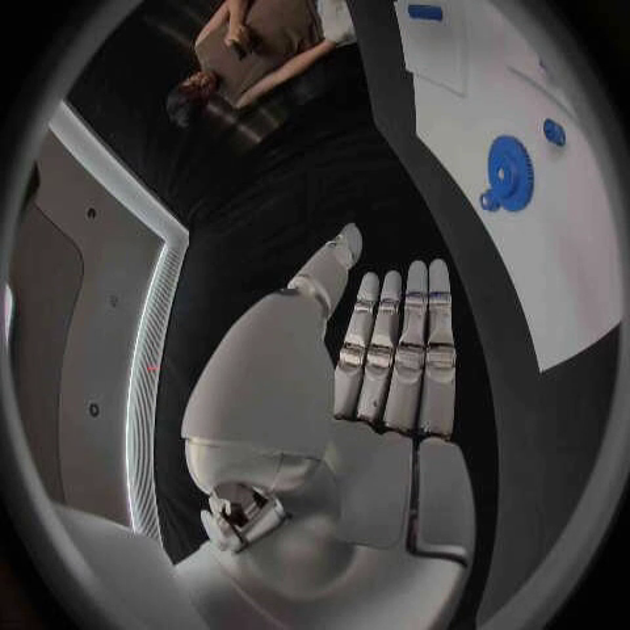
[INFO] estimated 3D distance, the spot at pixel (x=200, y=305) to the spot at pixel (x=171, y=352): 437 millimetres
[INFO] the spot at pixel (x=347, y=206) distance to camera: 750 millimetres
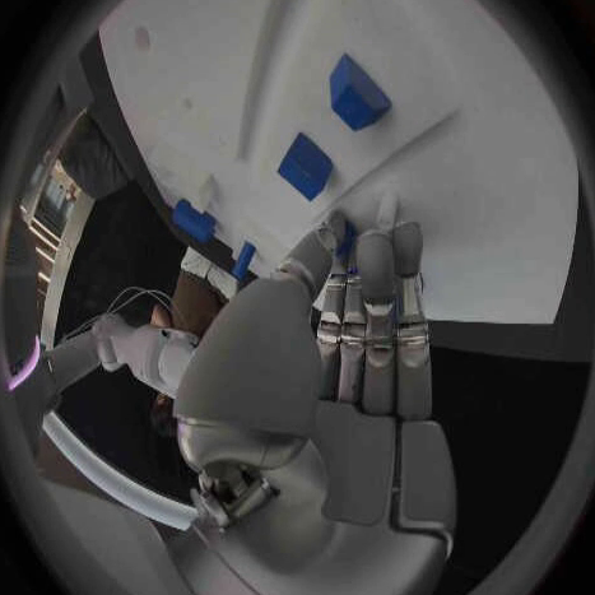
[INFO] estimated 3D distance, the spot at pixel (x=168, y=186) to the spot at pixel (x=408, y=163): 236 millimetres
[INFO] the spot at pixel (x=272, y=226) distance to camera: 166 millimetres
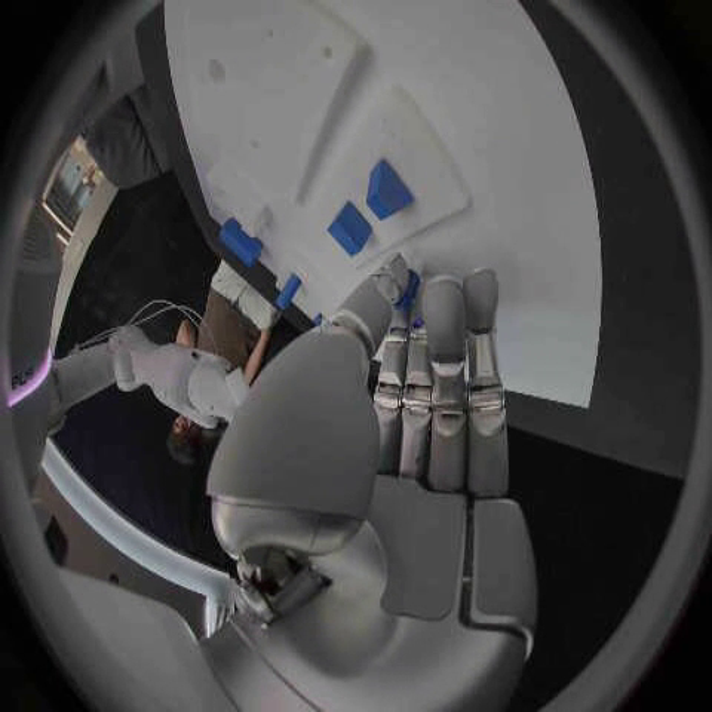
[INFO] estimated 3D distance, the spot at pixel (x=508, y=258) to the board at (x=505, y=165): 42 millimetres
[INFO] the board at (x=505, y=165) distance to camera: 53 millimetres
